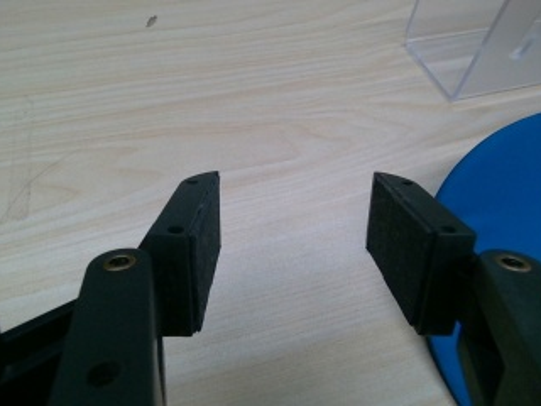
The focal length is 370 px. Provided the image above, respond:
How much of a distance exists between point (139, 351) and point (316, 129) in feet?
0.584

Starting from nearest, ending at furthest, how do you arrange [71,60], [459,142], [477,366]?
[477,366], [459,142], [71,60]

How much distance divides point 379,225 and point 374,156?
0.107m

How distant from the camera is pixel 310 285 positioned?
16.1 centimetres

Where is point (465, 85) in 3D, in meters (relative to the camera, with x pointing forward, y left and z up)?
(0.218, -0.117, 0.070)

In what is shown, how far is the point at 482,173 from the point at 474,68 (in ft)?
0.279

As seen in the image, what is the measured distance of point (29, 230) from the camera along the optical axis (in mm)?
171

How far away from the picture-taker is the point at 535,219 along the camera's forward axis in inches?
6.28

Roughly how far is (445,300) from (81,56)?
0.848 ft

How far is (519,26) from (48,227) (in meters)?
0.258

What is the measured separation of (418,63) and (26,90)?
25.3 cm

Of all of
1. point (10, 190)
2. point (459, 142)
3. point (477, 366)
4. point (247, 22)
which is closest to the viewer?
point (477, 366)

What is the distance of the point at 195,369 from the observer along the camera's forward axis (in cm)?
14.0

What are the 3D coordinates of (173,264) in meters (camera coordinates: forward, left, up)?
(0.079, 0.021, -0.013)

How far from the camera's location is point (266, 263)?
0.544 feet

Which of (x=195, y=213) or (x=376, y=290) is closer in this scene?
(x=195, y=213)

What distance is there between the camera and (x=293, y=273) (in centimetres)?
16.3

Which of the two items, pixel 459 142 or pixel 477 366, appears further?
pixel 459 142

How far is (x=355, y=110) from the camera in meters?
0.222

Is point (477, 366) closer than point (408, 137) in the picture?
Yes

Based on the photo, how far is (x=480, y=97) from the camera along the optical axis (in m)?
0.233

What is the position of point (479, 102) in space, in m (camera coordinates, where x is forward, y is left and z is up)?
(0.230, -0.132, 0.064)

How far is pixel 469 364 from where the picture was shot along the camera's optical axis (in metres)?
0.071
